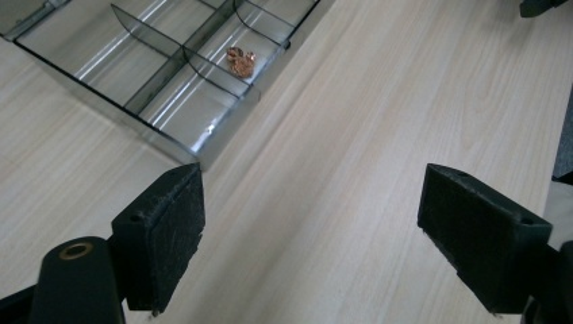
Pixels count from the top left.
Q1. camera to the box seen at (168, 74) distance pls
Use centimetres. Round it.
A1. It's 21 cm away.

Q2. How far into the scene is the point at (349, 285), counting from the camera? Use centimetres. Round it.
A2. Estimated at 18 cm.

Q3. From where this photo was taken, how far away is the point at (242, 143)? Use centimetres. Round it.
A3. The camera is 20 cm from the point at (242, 143).

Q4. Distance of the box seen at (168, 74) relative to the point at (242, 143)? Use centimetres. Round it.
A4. Straight line: 8 cm.

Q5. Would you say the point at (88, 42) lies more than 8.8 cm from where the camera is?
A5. Yes

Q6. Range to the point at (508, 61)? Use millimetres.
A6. The camera is 262 mm from the point at (508, 61).

